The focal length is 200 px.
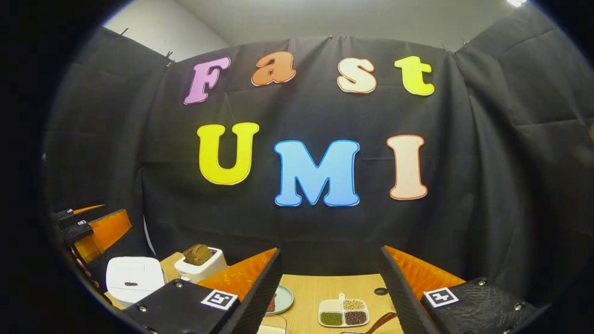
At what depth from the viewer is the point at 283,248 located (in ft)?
2.48

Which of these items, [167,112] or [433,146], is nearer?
[433,146]

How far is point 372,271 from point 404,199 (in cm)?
38.6

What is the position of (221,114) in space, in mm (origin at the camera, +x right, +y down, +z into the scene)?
(-367, -280, 847)

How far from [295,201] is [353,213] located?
24.0 cm

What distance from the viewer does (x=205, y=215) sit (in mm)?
824

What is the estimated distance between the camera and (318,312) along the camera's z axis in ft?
1.42

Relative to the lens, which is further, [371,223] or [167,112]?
[167,112]

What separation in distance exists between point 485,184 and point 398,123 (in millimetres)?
490

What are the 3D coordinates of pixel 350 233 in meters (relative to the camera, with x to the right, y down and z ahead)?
(0.208, 0.305, 0.714)

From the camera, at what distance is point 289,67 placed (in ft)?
2.70

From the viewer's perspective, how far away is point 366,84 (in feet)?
2.53

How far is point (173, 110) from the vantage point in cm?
88.7

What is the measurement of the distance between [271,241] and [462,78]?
1331 millimetres

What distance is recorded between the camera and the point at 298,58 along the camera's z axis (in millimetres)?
830

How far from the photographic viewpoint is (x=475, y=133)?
1.907 feet

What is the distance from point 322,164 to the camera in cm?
76.2

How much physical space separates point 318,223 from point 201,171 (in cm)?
58.9

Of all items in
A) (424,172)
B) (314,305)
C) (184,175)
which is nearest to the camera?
(314,305)

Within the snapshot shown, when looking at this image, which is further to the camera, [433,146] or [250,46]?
[250,46]

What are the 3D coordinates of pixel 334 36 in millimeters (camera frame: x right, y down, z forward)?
(170, -833, 842)

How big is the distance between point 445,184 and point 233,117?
1.00 m

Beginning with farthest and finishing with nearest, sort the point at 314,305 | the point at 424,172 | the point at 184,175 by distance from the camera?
1. the point at 184,175
2. the point at 424,172
3. the point at 314,305
